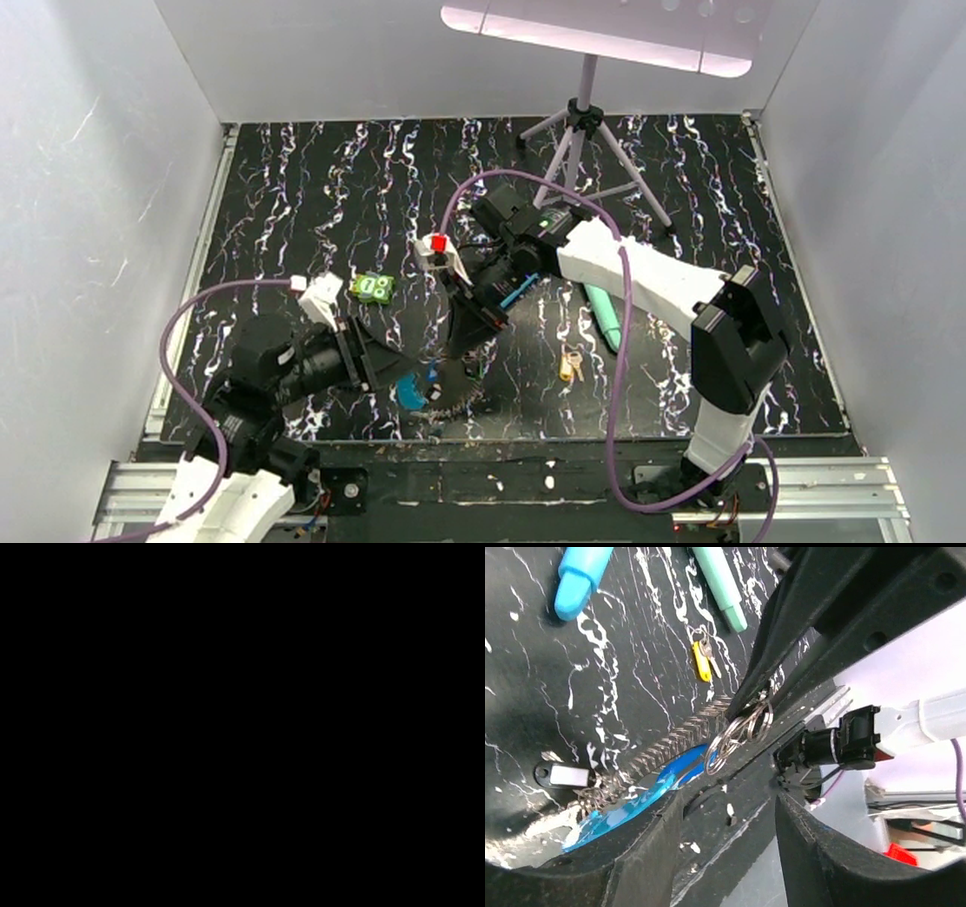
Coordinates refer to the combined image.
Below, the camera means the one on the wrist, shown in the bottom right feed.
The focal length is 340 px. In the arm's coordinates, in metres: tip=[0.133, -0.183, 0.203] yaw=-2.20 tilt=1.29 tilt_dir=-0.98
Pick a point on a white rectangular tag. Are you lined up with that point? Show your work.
White rectangular tag: at (569, 774)
Going straight down, the gripper lands at: (546, 817)
Offset right in the picture ≈ 0.011 m
Offset up in the picture ≈ 0.035 m
Picture right, in the arm's axes = (cos(yaw), sin(yaw)) = (cos(-2.20), sin(-2.20)) = (-0.589, -0.808)
Picture up, in the arm's axes = (-sin(yaw), cos(yaw)) = (0.808, -0.589)
Move = offset right * picture right + offset up * picture up = 0.011 * (-0.589, -0.808) + 0.035 * (0.808, -0.589) = (0.022, -0.030) m
New position = tip + move = (0.133, -0.183) + (0.022, -0.030) = (0.155, -0.213) m
Distance to move = sqrt(0.022^2 + (-0.030)^2) = 0.037 m
Lined up (within 0.02 m)? 0.037 >= 0.02, so no
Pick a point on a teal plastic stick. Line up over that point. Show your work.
Teal plastic stick: at (722, 591)
Going straight down, the gripper lands at: (546, 817)
Offset right in the picture ≈ 0.160 m
Offset up in the picture ≈ 0.296 m
Picture right, in the arm's axes = (cos(yaw), sin(yaw)) = (cos(-2.20), sin(-2.20)) = (-0.589, -0.808)
Picture up, in the arm's axes = (-sin(yaw), cos(yaw)) = (0.808, -0.589)
Move = offset right * picture right + offset up * picture up = 0.160 * (-0.589, -0.808) + 0.296 * (0.808, -0.589) = (0.145, -0.304) m
New position = tip + move = (0.133, -0.183) + (0.145, -0.304) = (0.278, -0.487) m
Distance to move = sqrt(0.145^2 + (-0.304)^2) = 0.337 m
Lined up before the move (within 0.02 m)? 0.337 >= 0.02, so no
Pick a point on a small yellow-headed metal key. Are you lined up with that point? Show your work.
Small yellow-headed metal key: at (701, 660)
Going straight down, the gripper lands at: (546, 817)
Offset right in the picture ≈ 0.149 m
Offset up in the picture ≈ 0.198 m
Picture right, in the arm's axes = (cos(yaw), sin(yaw)) = (cos(-2.20), sin(-2.20)) = (-0.589, -0.808)
Picture up, in the arm's axes = (-sin(yaw), cos(yaw)) = (0.808, -0.589)
Move = offset right * picture right + offset up * picture up = 0.149 * (-0.589, -0.808) + 0.198 * (0.808, -0.589) = (0.072, -0.237) m
New position = tip + move = (0.133, -0.183) + (0.072, -0.237) = (0.205, -0.420) m
Distance to move = sqrt(0.072^2 + (-0.237)^2) = 0.248 m
Lined up (within 0.02 m)? 0.248 >= 0.02, so no
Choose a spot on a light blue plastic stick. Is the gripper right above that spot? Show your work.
Light blue plastic stick: at (583, 573)
Going straight down, the gripper lands at: (546, 817)
Offset right in the picture ≈ -0.015 m, after correcting for the viewing angle (in raw pixels, the point is right of the landing spot)
Offset up in the picture ≈ 0.196 m
Picture right, in the arm's axes = (cos(yaw), sin(yaw)) = (cos(-2.20), sin(-2.20)) = (-0.589, -0.808)
Picture up, in the arm's axes = (-sin(yaw), cos(yaw)) = (0.808, -0.589)
Move = offset right * picture right + offset up * picture up = -0.015 * (-0.589, -0.808) + 0.196 * (0.808, -0.589) = (0.167, -0.103) m
New position = tip + move = (0.133, -0.183) + (0.167, -0.103) = (0.300, -0.286) m
Distance to move = sqrt(0.167^2 + (-0.103)^2) = 0.196 m
Lined up (within 0.02 m)? 0.196 >= 0.02, so no
